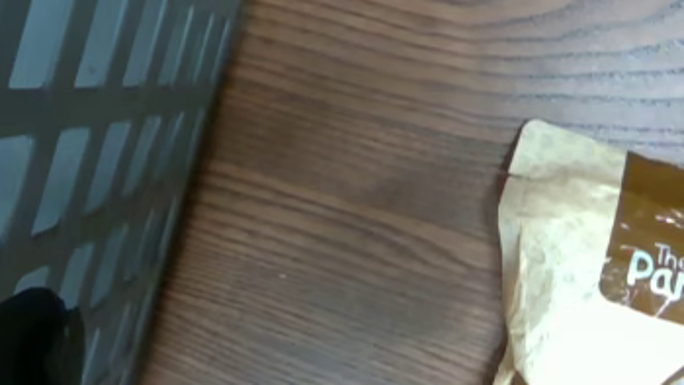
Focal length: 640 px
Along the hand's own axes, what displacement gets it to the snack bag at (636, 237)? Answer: Right by 0.099 metres, down by 0.079 metres and forward by 0.122 metres
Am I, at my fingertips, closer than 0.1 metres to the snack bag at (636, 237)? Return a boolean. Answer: False
